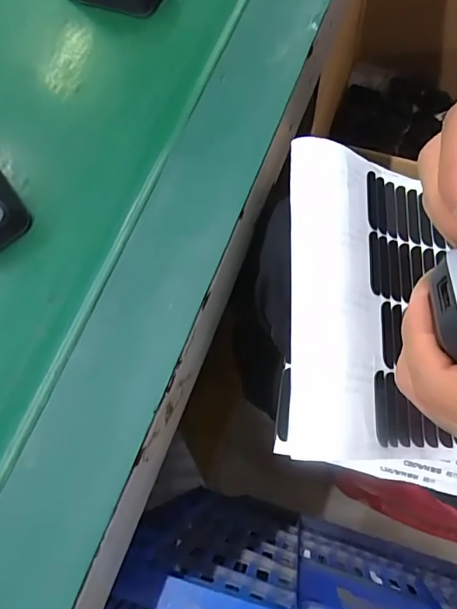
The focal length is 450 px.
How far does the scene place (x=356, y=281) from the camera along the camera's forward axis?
22.8cm

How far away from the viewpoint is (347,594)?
0.409m

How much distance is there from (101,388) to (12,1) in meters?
1.297

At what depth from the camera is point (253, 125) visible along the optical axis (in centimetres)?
26.7

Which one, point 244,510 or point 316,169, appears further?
point 244,510

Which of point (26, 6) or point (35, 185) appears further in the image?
point (35, 185)

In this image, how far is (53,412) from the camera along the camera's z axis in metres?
0.239

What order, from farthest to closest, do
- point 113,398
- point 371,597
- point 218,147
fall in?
point 371,597, point 218,147, point 113,398

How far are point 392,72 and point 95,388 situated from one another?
3.089ft

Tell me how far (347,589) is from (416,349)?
0.374 metres

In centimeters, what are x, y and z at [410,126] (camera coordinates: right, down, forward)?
(37.3, -36.6, 84.4)

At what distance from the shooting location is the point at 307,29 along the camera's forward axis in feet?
0.897

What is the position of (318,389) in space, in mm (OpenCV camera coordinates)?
(44, 39, 210)

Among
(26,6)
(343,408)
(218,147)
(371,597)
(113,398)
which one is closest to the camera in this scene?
(343,408)

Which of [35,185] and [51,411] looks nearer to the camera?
[51,411]

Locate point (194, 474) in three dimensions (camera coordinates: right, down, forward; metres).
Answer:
(-0.058, 0.335, 0.951)

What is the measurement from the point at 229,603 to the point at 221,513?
0.275 m

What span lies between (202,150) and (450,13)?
727mm

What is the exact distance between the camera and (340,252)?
22.6 cm

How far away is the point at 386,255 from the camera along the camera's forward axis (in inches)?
9.96

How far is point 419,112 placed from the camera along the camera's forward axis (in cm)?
84.4

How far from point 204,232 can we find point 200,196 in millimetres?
22

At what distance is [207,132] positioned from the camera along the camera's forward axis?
0.264 metres
